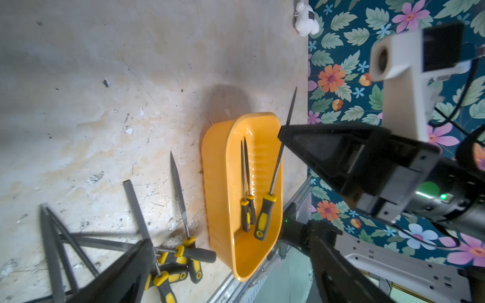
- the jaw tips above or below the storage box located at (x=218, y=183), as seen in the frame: below
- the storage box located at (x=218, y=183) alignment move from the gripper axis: left 0.023 metres and down 0.052 metres
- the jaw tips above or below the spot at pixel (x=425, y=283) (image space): above
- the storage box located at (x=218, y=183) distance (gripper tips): 0.139 metres
